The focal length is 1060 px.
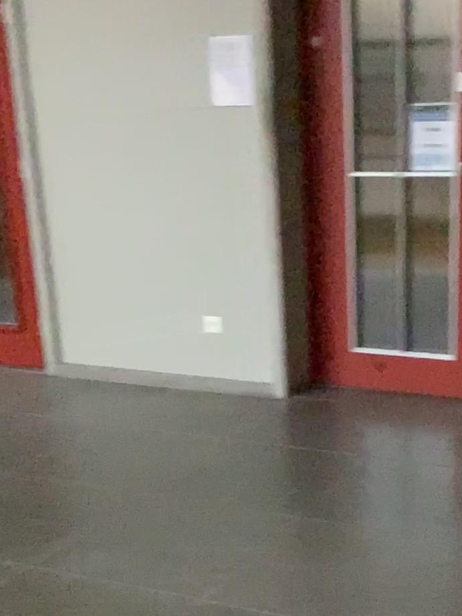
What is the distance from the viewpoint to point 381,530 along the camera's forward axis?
3.65 meters

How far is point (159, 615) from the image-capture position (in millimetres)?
3139

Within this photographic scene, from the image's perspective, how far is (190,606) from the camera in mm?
3187

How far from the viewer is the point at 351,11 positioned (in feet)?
16.5

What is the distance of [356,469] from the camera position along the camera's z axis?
423cm

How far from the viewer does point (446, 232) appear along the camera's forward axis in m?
4.98

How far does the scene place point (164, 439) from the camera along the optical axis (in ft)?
15.4

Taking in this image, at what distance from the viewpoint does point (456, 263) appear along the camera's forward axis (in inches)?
195

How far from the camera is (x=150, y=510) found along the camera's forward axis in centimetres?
394
